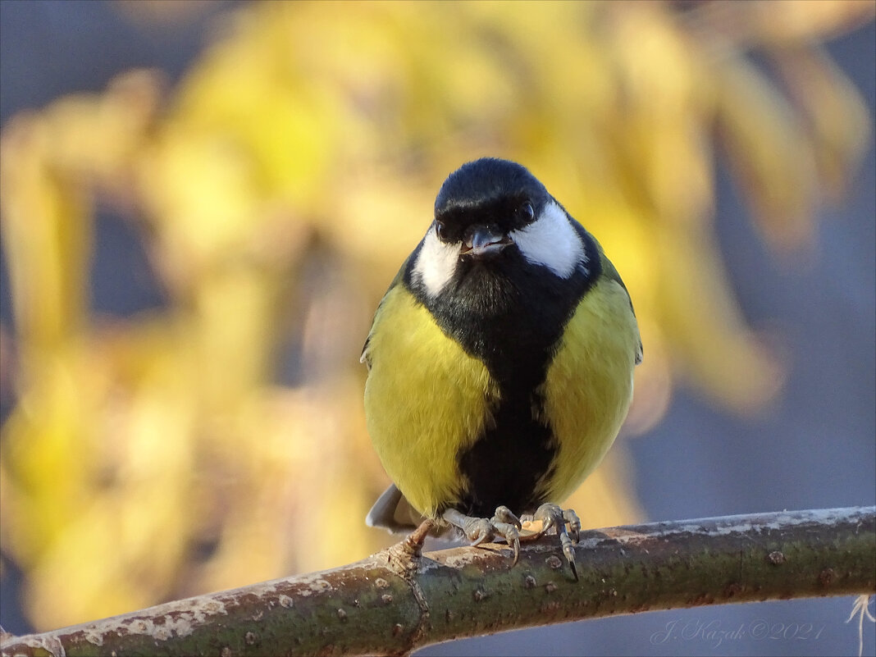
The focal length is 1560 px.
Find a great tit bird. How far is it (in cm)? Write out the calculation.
Position in the image: (499, 361)
Endpoints: (474, 543), (523, 168)
Span in pixels = √((523 - 474)² + (543 - 168)²) = 378 px
Physical span ≈ 8.5 cm
Distance from the camera = focal length · physical span / span in pixels = 1560 · 8.5 / 378 = 35.1 cm
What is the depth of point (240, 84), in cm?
39.4
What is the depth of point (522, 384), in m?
0.345
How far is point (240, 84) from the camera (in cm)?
39.4
